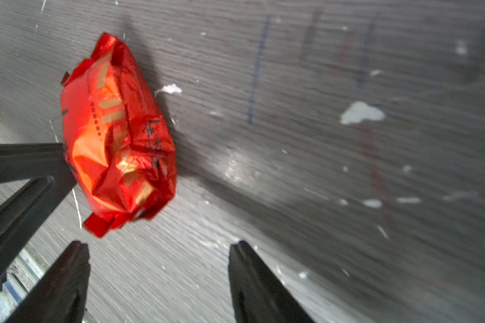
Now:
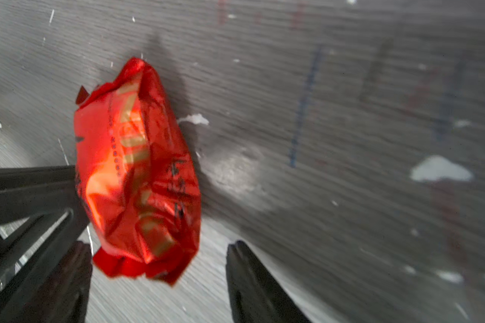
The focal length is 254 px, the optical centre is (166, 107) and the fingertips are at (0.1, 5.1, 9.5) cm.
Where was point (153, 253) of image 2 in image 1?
[135, 201]
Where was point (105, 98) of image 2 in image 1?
[85, 71]
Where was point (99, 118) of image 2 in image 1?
[80, 89]
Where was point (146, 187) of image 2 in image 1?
[125, 147]
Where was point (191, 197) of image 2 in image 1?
[167, 152]
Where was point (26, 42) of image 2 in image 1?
[20, 30]
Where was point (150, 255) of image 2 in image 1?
[132, 204]
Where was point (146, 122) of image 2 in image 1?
[119, 85]
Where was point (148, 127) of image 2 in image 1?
[121, 89]
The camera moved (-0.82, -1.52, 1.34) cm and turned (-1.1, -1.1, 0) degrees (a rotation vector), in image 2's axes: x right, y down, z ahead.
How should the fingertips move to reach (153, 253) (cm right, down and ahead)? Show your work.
Match in image 1: (135, 201)
Lens distortion: small
Corrected for the turn = (135, 201) rotated by (1.1, 1.1, 0) degrees = (140, 195)
Parallax in y = 195 − 253 = -58 px
Pixels from centre = 195 − 107 = 88 px
Depth = (focal length × move down − pixels from centre × move ahead) / parallax = (254 × (-1.52) − 88 × 1.34) / (-58) = (-386.08 − 117.92) / (-58) = -504 / (-58) = 8.7 cm
Right of the camera ≈ -0.4 cm
Down from the camera ≈ 4.7 cm
From the fingertips = (right, down, depth) − fingertips = (-0.4, 4.7, 8.7) − (0.1, 5.1, 9.5) = (-0.5, -0.4, -0.8) cm
Between the fingers? yes
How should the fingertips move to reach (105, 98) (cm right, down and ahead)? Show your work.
Match in image 1: (85, 71)
Lens distortion: small
Corrected for the turn = (85, 71) rotated by (1.1, 1.1, 0) degrees = (90, 66)
Parallax in y = 66 − 98 = -32 px
Pixels from centre = 66 − 107 = -41 px
Depth = (focal length × move down − pixels from centre × move ahead) / parallax = (254 × (-1.52) − (-41) × 1.34) / (-32) = (-386.08 − (-54.94)) / (-32) = -331.14 / (-32) = 10.3 cm
Right of the camera = (x − centre x) × depth / focal length = (105 − 166) × 10.3 / 254 = -2.5 cm
Down from the camera = (y − centre y) × depth / focal length = (98 − 107) × 10.3 / 254 = -0.4 cm
From the fingertips = (right, down, depth) − fingertips = (-2.5, -0.4, 10.3) − (0.1, 5.1, 9.5) = (-2.6, -5.5, 0.8) cm
Between the fingers? no
